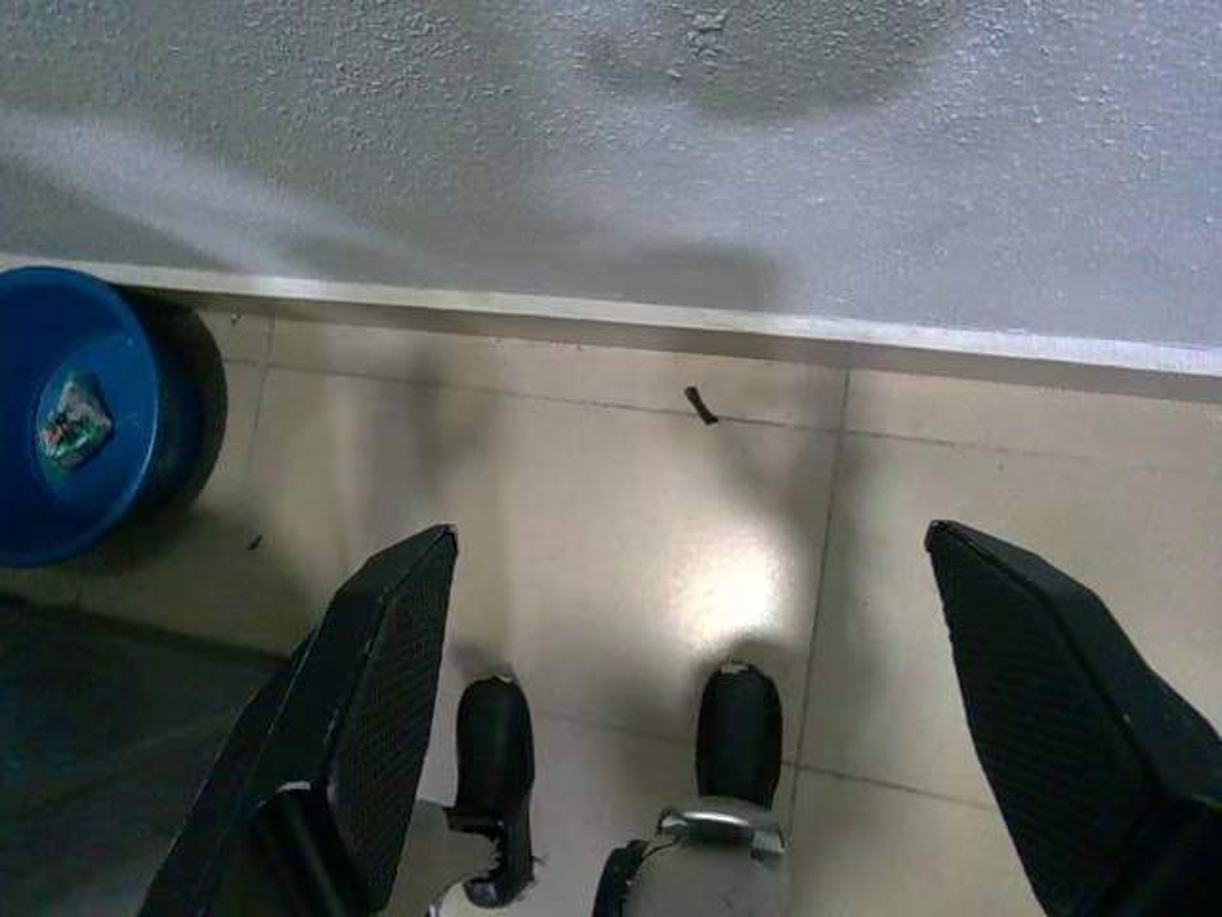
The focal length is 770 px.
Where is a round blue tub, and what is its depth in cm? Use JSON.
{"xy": [58, 516], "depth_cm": 82.9}
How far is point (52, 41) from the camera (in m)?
0.324
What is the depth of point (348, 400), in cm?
79.0
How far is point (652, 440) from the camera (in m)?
0.715
